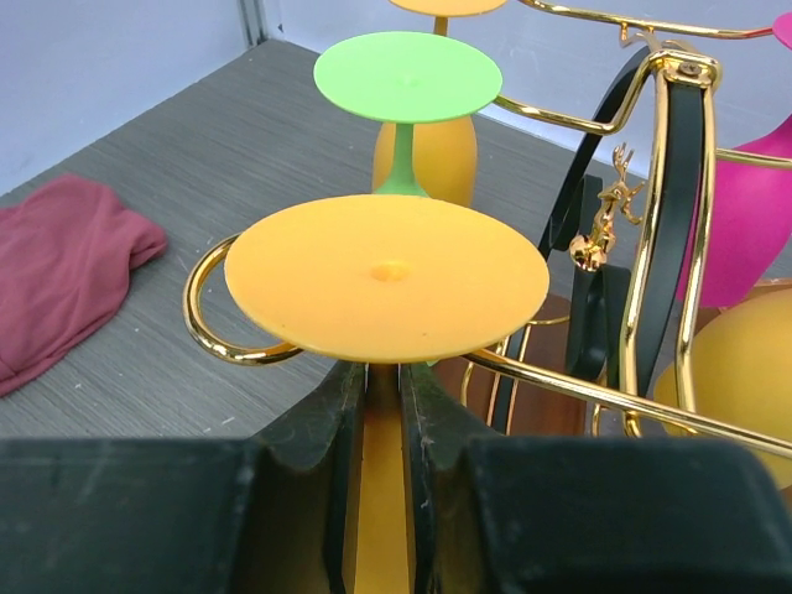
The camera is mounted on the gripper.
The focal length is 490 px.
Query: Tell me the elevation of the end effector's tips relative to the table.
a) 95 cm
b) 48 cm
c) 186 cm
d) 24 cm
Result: d
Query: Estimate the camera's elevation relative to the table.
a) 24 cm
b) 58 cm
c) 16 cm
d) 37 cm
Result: d
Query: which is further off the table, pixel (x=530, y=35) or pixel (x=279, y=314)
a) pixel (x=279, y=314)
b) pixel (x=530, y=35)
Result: a
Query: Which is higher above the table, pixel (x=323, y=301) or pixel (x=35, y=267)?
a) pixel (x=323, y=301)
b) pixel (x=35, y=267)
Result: a
